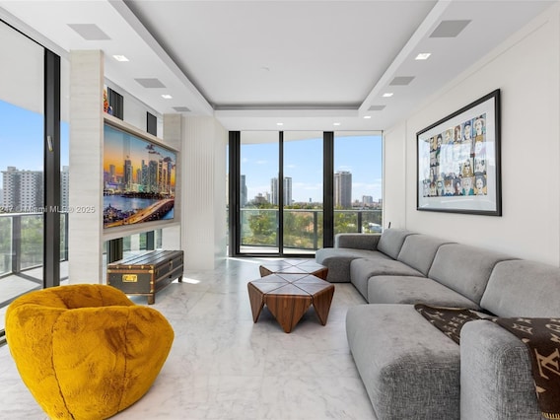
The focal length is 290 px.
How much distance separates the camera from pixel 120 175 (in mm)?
3496

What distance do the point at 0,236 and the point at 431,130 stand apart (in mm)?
5069

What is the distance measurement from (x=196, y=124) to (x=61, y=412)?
4482 millimetres

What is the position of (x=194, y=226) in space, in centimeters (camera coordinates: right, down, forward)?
(-152, 29, 523)

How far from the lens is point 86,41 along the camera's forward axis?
2831 millimetres

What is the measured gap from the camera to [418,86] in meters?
3.71

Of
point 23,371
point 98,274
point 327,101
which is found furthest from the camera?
point 327,101

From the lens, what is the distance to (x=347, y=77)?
3.97 m

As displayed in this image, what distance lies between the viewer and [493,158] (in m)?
2.79

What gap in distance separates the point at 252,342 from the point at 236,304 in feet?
3.24

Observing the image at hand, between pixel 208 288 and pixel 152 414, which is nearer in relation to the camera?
pixel 152 414

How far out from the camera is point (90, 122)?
303 cm

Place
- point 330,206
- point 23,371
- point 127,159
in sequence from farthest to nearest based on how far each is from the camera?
point 330,206 > point 127,159 > point 23,371

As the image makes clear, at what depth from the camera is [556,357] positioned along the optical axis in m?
1.05

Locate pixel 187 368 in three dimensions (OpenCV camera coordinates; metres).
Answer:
(-0.67, 1.15, 2.12)

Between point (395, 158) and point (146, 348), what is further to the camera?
point (395, 158)

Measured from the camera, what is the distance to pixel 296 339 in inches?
101

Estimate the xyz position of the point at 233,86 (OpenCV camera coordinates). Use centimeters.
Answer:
(-69, -183, 430)

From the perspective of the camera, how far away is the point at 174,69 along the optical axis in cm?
348

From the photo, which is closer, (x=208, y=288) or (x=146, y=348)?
(x=146, y=348)

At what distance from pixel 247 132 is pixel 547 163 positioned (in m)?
5.17

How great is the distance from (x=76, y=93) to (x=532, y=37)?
13.8ft

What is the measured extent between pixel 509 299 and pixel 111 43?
4.07 metres
